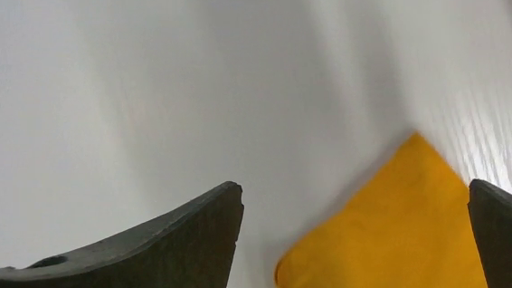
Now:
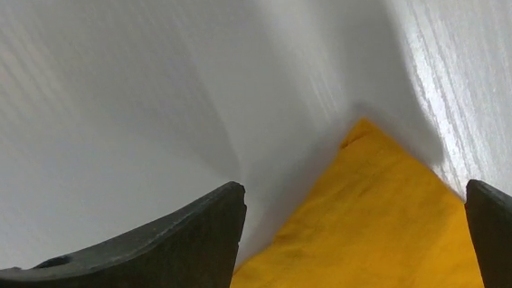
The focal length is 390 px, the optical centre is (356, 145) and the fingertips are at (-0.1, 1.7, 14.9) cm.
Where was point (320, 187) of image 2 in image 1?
[378, 179]
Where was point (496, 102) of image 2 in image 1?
out of view
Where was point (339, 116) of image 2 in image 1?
[399, 128]
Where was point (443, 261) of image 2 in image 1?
[465, 255]
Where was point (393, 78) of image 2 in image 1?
[439, 107]
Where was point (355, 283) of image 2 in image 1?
[392, 262]
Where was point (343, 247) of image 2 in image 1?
[386, 230]
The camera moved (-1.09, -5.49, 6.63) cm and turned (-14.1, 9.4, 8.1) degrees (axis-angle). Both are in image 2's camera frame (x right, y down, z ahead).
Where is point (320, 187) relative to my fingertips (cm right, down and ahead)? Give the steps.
Match in image 1: (378, 179)
Lens distortion: small
With the camera's turn undone = (378, 179) rotated by (14.1, -9.4, -8.1) degrees = (311, 84)
Parallax in y = 84 − 187 = -103 px
Pixels from centre = 84 − 145 = -61 px
Depth = (focal length × move down − pixels from centre × move ahead) ÷ parallax = (390 × (-5.49) − (-61) × 6.63) ÷ (-103) = (-2141.1 − (-404.43)) ÷ (-103) = -1736.67 ÷ (-103) = 16.9 cm
Right of the camera = (x − centre x) × depth ÷ focal length = (320 − 356) × 16.9 ÷ 390 = -1.6 cm
Down from the camera = (y − centre y) × depth ÷ focal length = (187 − 145) × 16.9 ÷ 390 = 1.8 cm
Offset = (right, down, depth) − fingertips = (-1.6, 1.8, 16.9) − (-0.1, 1.7, 14.9) = (-1.5, 0.1, 2.0) cm
Between the fingers? maybe
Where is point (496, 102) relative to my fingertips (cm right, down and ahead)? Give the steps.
Match in image 1: out of view, so can't triangulate
Estimated depth ≈ 16.0 cm
Right of the camera = (x − centre x) × depth ÷ focal length = (496 − 356) × 16.0 ÷ 390 = 5.7 cm
Down from the camera = (y − centre y) × depth ÷ focal length = (102 − 145) × 16.0 ÷ 390 = -1.8 cm
Offset = (right, down, depth) − fingertips = (5.7, -1.8, 16.0) − (-0.1, 1.7, 14.9) = (5.8, -3.5, 1.1) cm
Between the fingers? no
